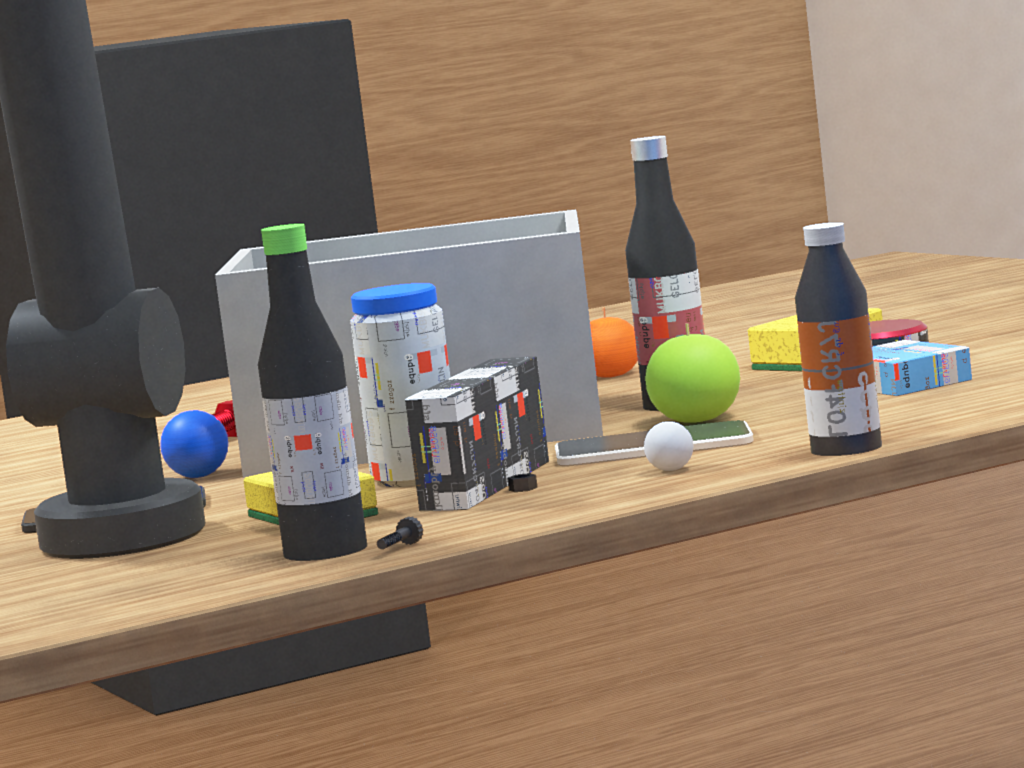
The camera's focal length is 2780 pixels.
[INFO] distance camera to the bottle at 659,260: 2.36 meters.
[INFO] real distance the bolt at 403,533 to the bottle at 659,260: 0.51 meters.
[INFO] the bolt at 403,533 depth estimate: 1.94 meters.
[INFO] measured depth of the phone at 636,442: 2.20 meters.
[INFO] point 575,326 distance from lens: 2.28 meters.
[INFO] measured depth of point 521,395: 2.16 meters.
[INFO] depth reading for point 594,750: 3.77 meters.
